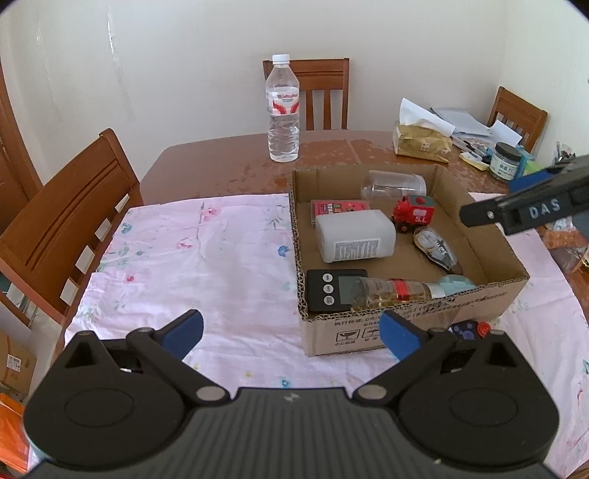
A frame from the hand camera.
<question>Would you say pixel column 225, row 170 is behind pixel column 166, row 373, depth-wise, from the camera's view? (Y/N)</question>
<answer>Y.</answer>
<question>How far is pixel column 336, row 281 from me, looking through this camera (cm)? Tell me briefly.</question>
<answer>Approximately 29.2 centimetres.</answer>
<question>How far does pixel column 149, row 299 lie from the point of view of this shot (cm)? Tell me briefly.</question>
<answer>It's about 31.0 centimetres away.</answer>
